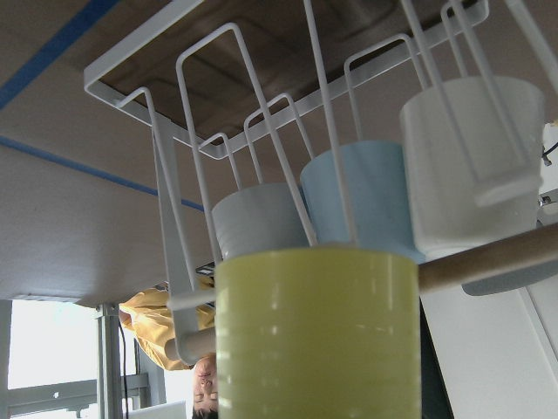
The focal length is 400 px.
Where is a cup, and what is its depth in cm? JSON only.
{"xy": [316, 323], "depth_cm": 10.3}
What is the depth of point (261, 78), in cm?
28.9
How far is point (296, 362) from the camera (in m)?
0.102
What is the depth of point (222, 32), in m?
0.234
